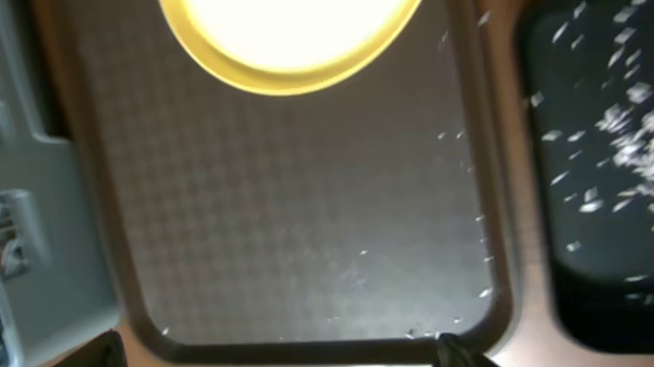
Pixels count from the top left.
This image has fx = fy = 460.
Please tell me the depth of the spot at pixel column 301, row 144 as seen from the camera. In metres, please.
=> Close to 0.316 metres.
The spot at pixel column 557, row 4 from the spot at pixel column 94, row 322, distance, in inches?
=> Estimated: 15.3 inches.
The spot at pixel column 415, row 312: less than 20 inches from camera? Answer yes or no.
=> Yes
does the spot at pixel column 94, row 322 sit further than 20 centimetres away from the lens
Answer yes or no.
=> Yes
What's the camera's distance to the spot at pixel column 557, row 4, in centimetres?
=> Maybe 26.4 centimetres.
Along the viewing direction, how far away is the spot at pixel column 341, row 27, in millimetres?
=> Maybe 295 millimetres.
